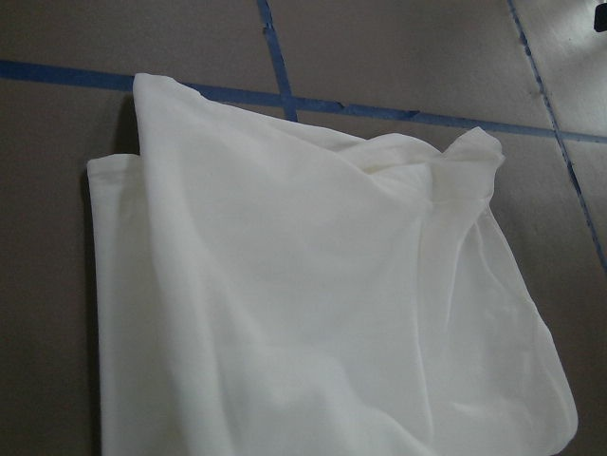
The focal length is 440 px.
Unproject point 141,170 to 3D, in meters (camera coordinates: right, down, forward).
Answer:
(-0.083, -0.031, 0.225)

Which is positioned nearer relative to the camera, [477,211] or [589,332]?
[477,211]

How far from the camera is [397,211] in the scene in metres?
0.308

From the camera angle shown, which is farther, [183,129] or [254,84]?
[254,84]

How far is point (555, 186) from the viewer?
0.485m

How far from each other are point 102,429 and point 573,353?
1.320ft

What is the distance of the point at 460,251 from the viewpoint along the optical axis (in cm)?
35.0

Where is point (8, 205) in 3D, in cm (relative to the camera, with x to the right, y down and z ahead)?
(-13.0, -1.1, 19.3)

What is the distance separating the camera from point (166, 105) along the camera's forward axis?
0.770 ft

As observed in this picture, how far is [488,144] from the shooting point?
1.218 feet

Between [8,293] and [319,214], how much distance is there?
0.162 m

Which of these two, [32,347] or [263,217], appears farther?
[263,217]

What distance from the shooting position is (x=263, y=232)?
0.247m

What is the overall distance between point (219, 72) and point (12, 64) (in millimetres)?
111

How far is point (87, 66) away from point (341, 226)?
16.7 centimetres

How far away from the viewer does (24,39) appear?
217mm

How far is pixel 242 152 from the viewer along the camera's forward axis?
0.822 ft

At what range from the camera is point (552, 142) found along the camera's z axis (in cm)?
51.3

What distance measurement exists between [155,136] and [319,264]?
115 mm

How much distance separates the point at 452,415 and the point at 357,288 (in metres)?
0.114

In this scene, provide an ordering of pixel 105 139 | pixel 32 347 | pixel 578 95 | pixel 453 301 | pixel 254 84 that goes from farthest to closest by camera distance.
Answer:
pixel 578 95 → pixel 453 301 → pixel 254 84 → pixel 105 139 → pixel 32 347

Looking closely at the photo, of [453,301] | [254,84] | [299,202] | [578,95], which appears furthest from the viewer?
[578,95]

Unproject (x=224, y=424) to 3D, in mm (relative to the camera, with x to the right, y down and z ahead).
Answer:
(-38, 91, 208)
